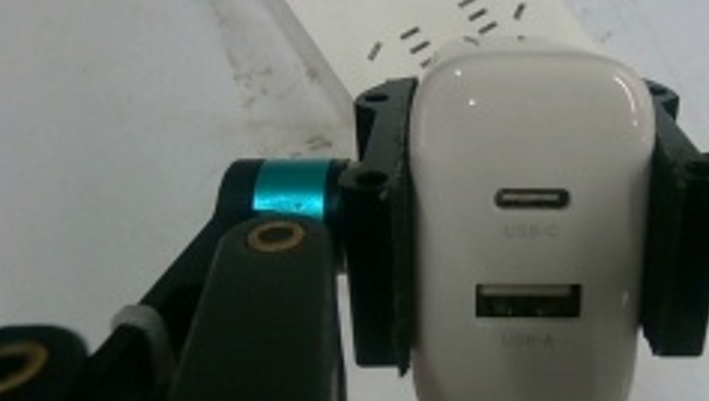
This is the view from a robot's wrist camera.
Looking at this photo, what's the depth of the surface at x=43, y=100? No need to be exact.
Depth: 255 millimetres.
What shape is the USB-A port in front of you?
The USB-A port is a rectangle.
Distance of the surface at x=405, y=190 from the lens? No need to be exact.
Estimated at 92 millimetres.
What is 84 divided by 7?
84 divided by 7 is 12.
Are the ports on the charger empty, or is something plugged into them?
Both of the ports are empty.
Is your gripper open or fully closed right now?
Partly open, around a white object.
